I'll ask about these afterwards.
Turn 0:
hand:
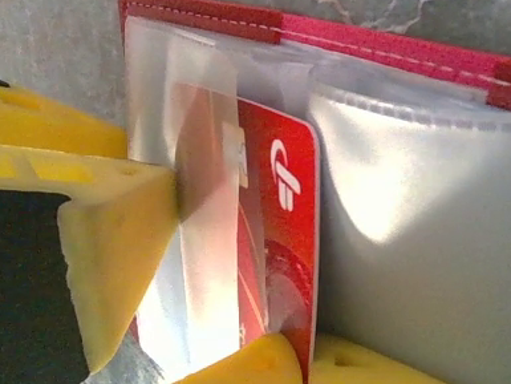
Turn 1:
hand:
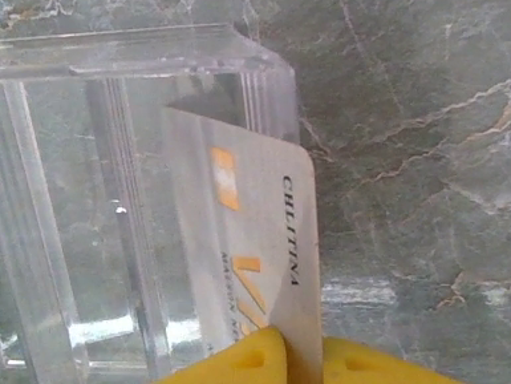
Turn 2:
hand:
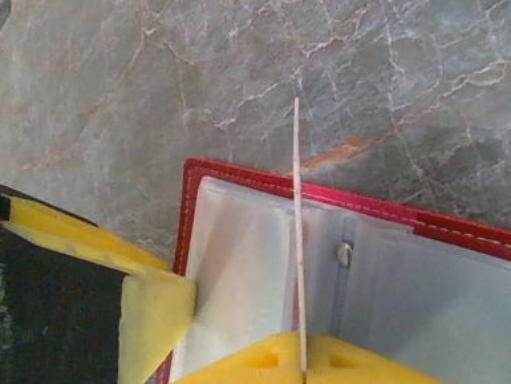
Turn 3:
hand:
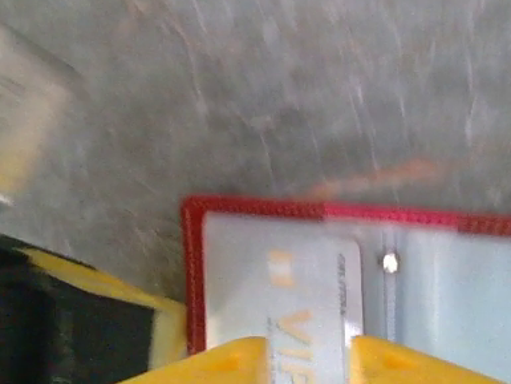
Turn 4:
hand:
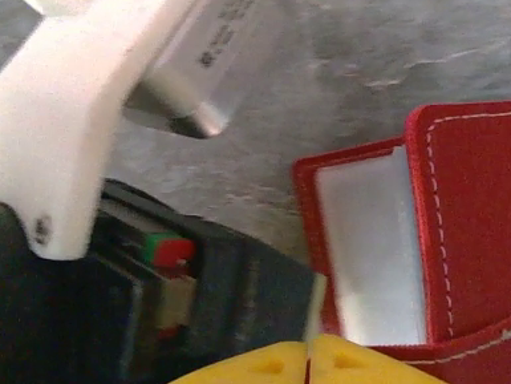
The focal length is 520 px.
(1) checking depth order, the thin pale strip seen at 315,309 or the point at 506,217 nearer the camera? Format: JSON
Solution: {"estimate": "point at 506,217"}
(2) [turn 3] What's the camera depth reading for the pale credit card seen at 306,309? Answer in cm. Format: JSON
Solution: {"estimate_cm": 16.5}
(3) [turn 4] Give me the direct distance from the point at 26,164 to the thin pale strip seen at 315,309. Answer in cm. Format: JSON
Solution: {"estimate_cm": 8.4}
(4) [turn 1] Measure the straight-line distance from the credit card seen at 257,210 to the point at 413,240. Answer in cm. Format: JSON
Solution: {"estimate_cm": 6.8}
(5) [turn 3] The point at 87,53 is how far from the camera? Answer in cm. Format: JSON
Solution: {"estimate_cm": 22.8}
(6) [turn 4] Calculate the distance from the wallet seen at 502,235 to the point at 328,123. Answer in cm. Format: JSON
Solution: {"estimate_cm": 7.9}
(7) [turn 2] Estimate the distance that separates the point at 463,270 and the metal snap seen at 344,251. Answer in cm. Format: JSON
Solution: {"estimate_cm": 3.3}
